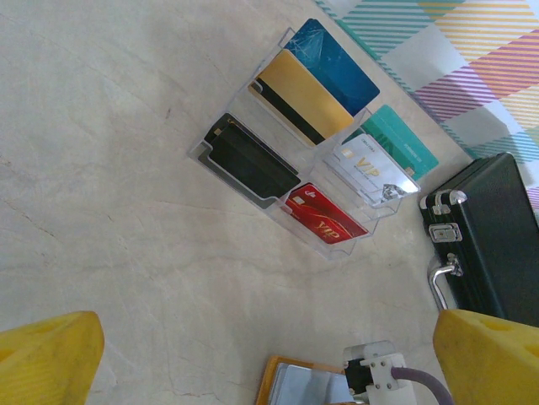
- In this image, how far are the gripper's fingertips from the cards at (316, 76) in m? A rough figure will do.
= 0.24
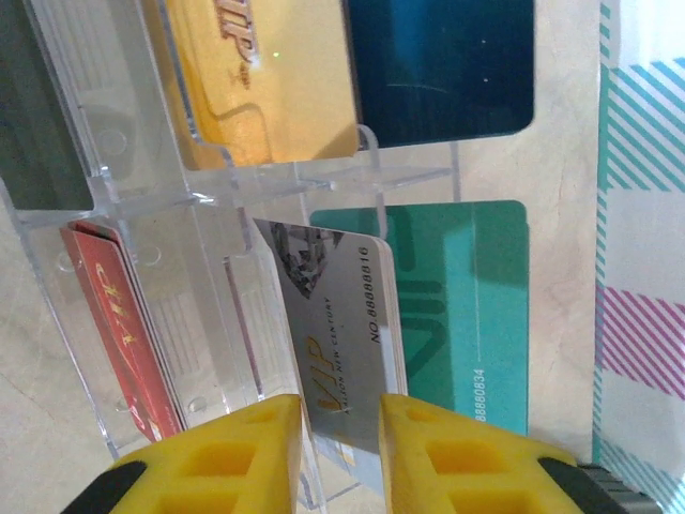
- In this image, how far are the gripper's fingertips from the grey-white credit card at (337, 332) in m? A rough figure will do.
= 0.02
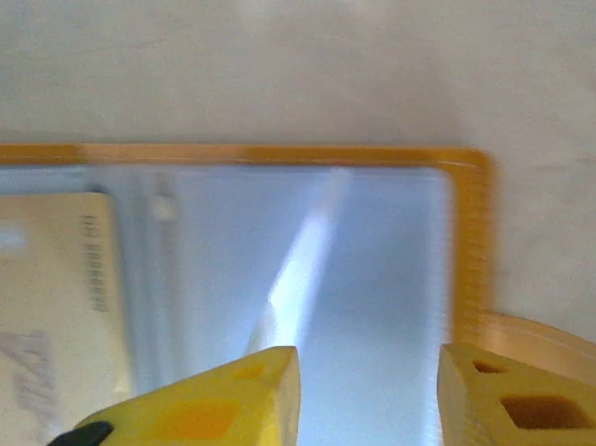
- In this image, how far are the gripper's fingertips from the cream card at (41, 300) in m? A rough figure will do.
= 0.09
